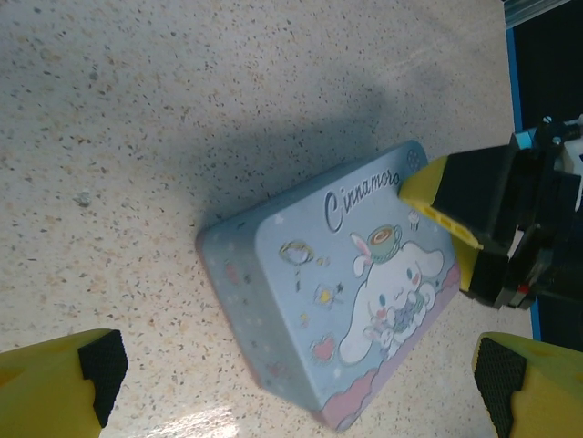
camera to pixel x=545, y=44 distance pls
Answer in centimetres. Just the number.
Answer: 65.2
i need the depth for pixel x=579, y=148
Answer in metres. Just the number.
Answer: 0.240
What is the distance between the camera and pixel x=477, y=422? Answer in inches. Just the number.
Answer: 17.2
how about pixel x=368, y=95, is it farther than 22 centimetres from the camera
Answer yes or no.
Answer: Yes.
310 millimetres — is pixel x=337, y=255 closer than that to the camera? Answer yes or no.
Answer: Yes.
